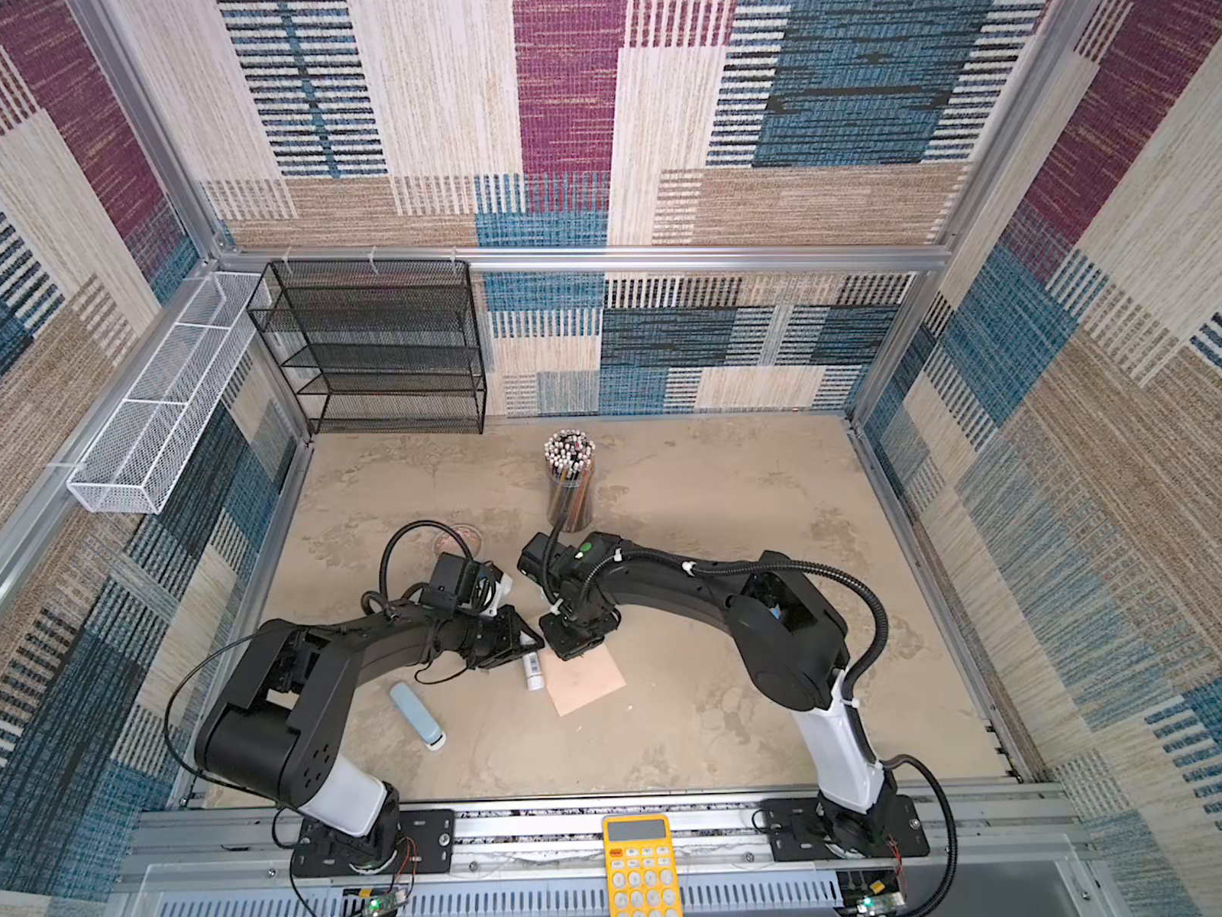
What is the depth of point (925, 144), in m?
0.844
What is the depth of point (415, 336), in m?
1.107
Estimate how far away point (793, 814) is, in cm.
76.3
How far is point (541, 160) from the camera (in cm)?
84.9
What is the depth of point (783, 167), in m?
0.869
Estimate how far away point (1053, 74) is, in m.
0.752
